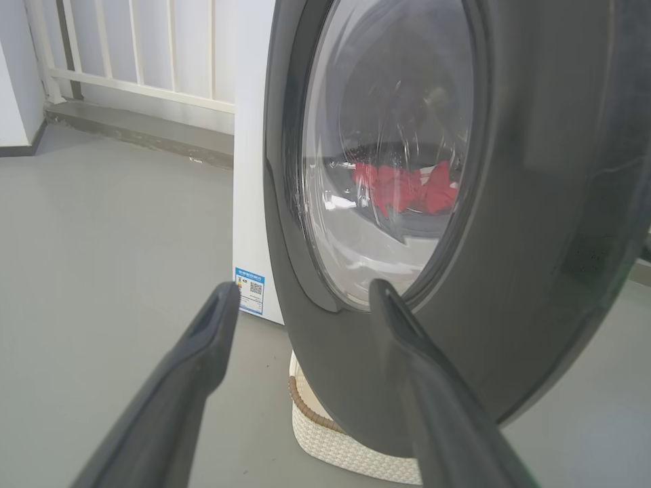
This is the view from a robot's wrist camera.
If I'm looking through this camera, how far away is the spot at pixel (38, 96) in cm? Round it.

126

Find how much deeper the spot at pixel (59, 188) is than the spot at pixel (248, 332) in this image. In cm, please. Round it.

36

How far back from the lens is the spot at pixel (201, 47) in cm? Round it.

115

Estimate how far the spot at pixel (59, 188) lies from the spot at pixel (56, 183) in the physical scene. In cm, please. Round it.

5

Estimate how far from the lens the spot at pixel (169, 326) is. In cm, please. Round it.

67

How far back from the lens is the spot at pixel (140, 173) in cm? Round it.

121

